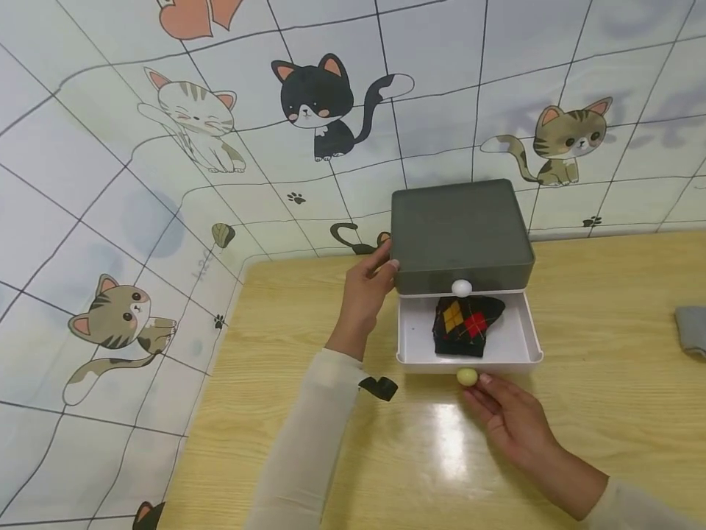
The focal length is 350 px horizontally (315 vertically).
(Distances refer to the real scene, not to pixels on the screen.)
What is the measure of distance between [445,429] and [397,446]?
0.081 m

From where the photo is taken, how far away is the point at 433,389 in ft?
1.927

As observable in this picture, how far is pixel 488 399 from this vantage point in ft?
1.631

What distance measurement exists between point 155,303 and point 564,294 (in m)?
0.706

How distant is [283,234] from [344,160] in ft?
0.859

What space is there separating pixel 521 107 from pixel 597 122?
0.127 meters

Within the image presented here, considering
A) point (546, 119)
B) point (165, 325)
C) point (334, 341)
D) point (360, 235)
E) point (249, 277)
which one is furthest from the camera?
point (249, 277)

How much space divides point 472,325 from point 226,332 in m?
0.508

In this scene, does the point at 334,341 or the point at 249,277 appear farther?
the point at 249,277

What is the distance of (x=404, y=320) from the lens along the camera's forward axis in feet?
1.958

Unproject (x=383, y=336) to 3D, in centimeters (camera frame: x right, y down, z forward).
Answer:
(6.0, 15.6, 68.6)

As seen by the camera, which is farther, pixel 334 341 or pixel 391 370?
pixel 391 370

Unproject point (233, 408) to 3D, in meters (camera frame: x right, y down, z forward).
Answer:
(-0.217, 0.291, 0.641)

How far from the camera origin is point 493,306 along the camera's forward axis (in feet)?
1.745

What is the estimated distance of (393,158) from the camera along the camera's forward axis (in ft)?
1.922

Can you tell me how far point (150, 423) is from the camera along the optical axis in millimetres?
549

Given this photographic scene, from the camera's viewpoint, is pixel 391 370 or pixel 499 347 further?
pixel 391 370

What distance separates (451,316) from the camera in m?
0.543

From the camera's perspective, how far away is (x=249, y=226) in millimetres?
750

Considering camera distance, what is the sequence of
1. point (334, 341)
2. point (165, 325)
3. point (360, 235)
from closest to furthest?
point (334, 341)
point (165, 325)
point (360, 235)

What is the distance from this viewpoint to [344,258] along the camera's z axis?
33.34 inches

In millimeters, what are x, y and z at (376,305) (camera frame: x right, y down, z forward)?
(32, 61, 474)

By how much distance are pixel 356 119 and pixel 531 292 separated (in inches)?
18.08
